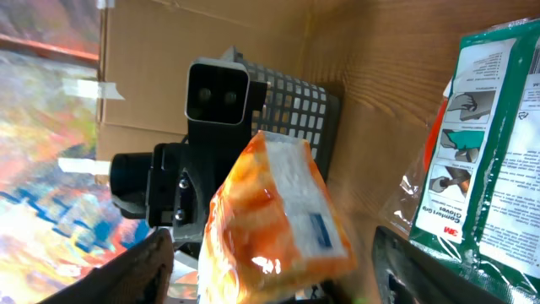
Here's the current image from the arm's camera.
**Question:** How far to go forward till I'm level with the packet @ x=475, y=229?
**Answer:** About 6.5 in along the axis.

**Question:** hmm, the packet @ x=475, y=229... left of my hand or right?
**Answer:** From what I can see, right.

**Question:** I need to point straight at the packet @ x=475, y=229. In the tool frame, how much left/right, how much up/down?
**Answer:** It's 9.0 in to the right and 5.2 in down in the gripper's frame.

